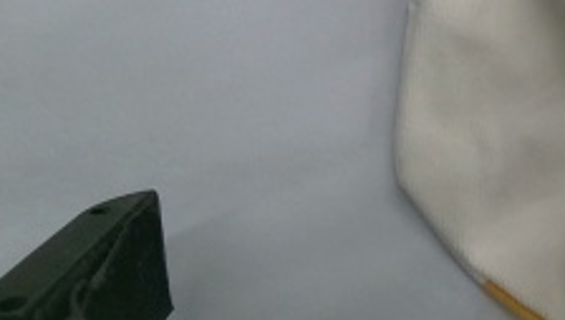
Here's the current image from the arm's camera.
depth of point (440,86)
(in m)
Approximately 0.127 metres.
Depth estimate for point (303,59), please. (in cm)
Approximately 13.4 centimetres.
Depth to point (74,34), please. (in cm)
Approximately 12.8 centimetres.
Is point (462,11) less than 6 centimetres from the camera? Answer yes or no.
No.
